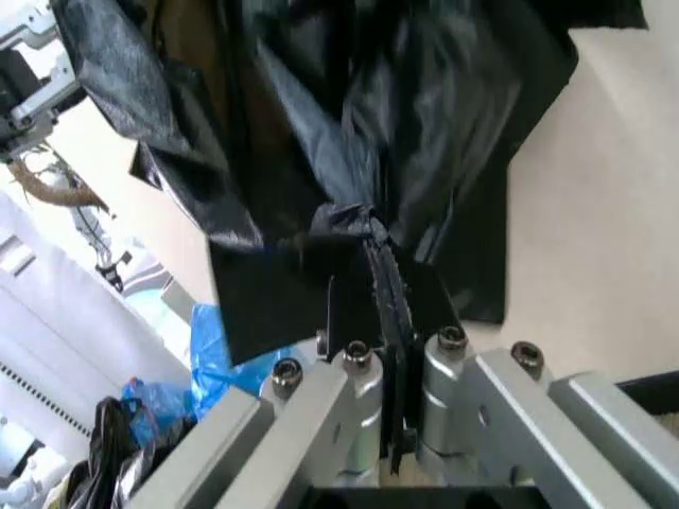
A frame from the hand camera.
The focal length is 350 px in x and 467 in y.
the spot at pixel 664,217 distance from viewpoint (cm): 34.0
the spot at pixel 649,107 depth value (cm): 29.9
distant one of the spot at pixel 536,175, the spot at pixel 522,266: spot at pixel 522,266
d(the spot at pixel 663,256, the spot at pixel 522,266) (cm): 13.1
deeper object, the spot at pixel 639,391 vs the spot at pixel 663,256: spot at pixel 639,391
the spot at pixel 641,155 depth value (cm): 31.9
